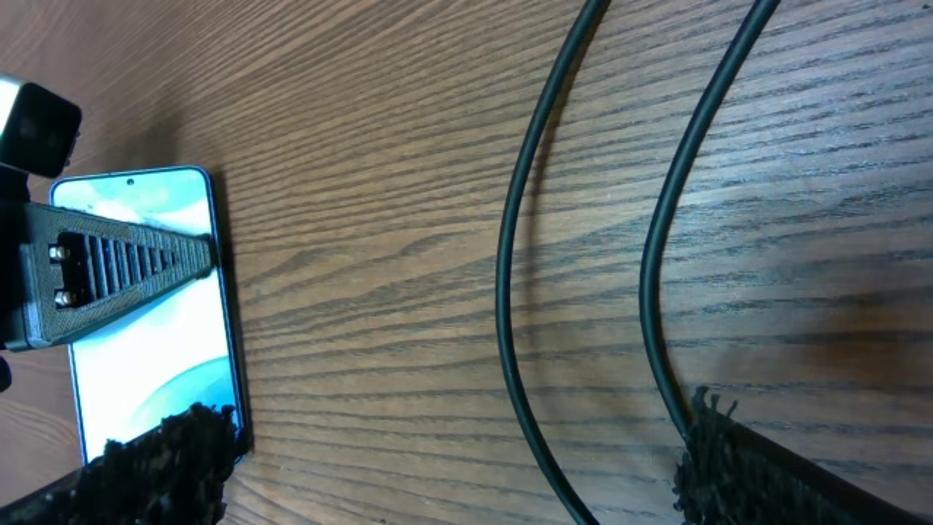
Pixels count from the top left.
**Does the phone lie on the left-hand or right-hand side of the gripper?**
left

